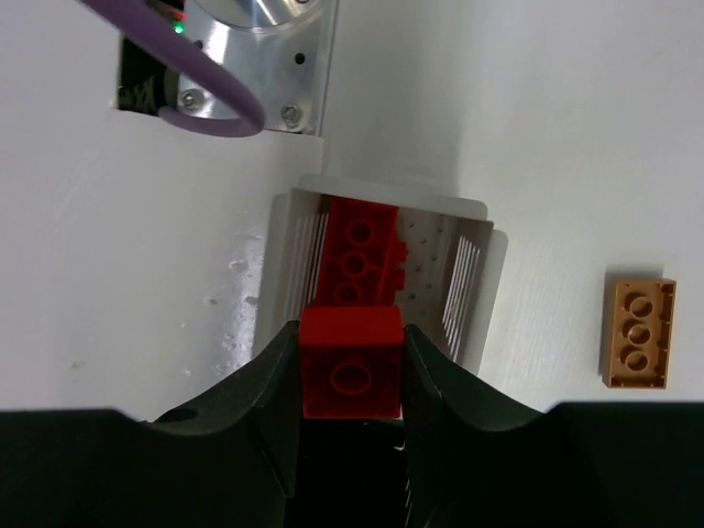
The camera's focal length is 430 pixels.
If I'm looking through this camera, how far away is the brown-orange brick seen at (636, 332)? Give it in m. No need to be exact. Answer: The depth is 0.25 m.
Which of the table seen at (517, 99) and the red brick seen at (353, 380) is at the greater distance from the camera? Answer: The table is deeper.
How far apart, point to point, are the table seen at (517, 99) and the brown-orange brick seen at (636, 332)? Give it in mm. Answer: They're about 150 mm apart.
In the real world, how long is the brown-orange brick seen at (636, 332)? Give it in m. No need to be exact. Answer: 0.07 m.
